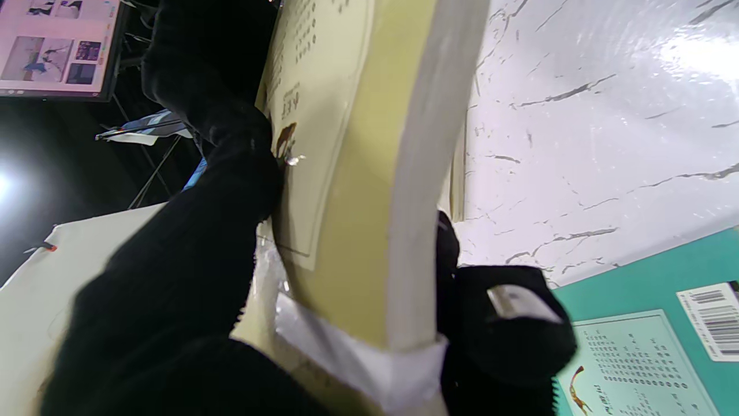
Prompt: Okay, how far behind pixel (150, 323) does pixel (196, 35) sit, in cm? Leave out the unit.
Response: 9.5

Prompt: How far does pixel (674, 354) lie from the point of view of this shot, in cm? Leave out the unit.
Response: 15.0

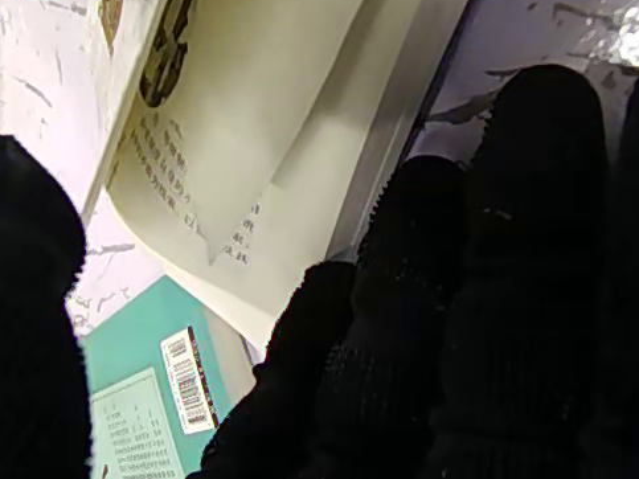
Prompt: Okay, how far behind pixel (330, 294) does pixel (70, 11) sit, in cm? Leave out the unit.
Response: 14.9

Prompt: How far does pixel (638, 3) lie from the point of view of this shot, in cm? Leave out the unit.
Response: 9.8

